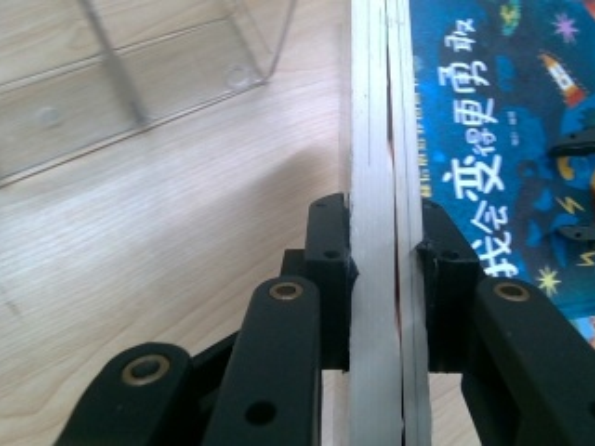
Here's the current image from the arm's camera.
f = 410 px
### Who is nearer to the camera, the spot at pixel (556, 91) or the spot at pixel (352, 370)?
spot at pixel (352, 370)

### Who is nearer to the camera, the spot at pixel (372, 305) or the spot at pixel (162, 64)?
spot at pixel (372, 305)

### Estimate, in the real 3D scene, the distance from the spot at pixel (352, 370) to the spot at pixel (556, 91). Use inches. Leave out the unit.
10.5

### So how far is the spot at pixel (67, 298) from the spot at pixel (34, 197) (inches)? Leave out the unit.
2.2

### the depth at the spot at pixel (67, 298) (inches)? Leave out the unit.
8.6

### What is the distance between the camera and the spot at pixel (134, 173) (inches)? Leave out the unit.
9.1

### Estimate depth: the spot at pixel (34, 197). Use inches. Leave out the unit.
8.7

